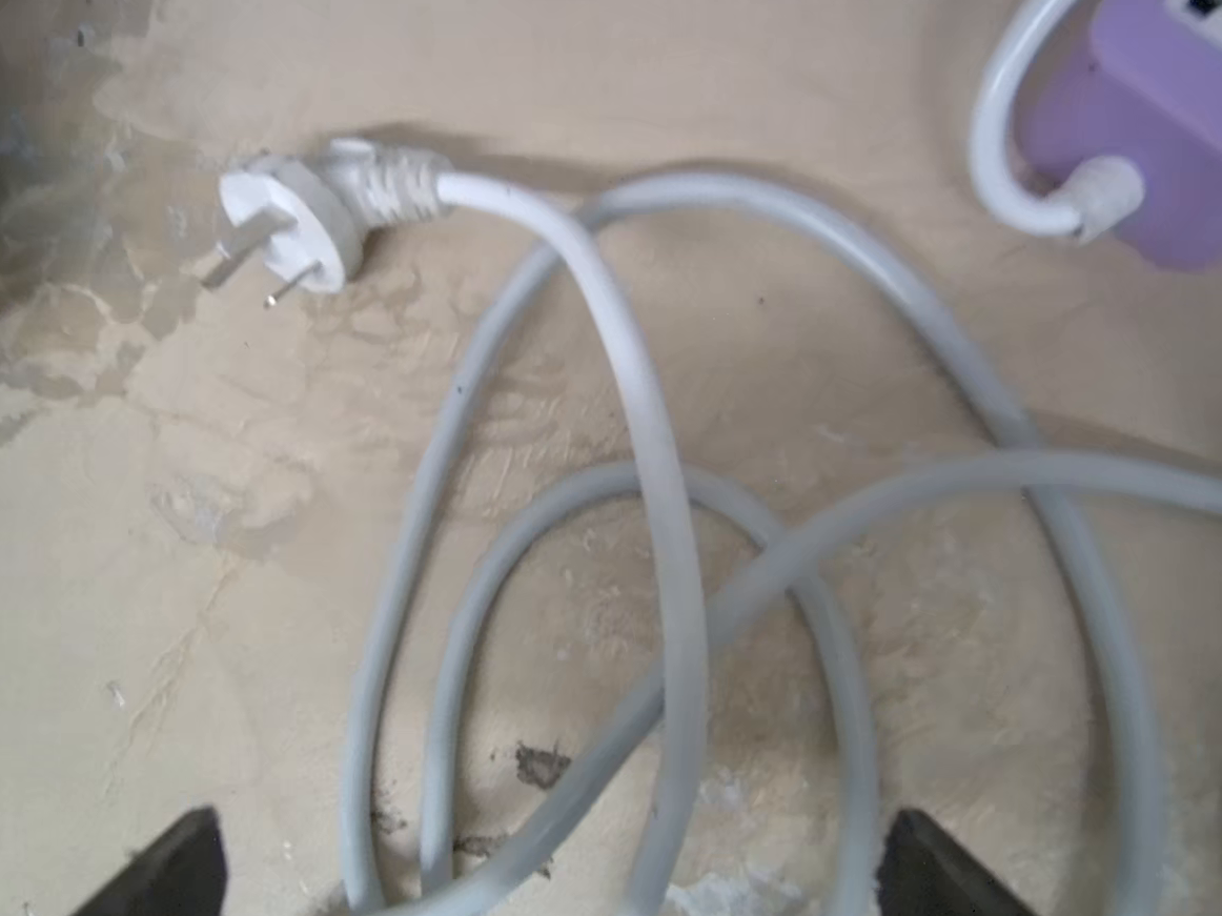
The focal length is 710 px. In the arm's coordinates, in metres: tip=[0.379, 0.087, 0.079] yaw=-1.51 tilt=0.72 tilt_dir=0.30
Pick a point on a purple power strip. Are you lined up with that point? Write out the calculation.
Purple power strip: at (1151, 96)
Going straight down, the gripper lands at: (599, 807)
Error right in the picture ≈ 0.102 m
Error up in the picture ≈ 0.118 m
Picture right, in the arm's axes = (cos(yaw), sin(yaw)) = (cos(-1.51), sin(-1.51)) = (0.061, -0.998)
Picture up, in the arm's axes = (-sin(yaw), cos(yaw)) = (0.998, 0.061)
Move = error right · picture right + error up · picture up = 0.102 · (0.061, -0.998) + 0.118 · (0.998, 0.061) = (0.124, -0.095) m
Target = tip + move = (0.379, 0.087) + (0.124, -0.095) = (0.503, -0.008) m
Length of the move = √(0.124² + (-0.095)²) = 0.156 m
Lined up (within 0.02 m)? 0.156 ≥ 0.02, so no
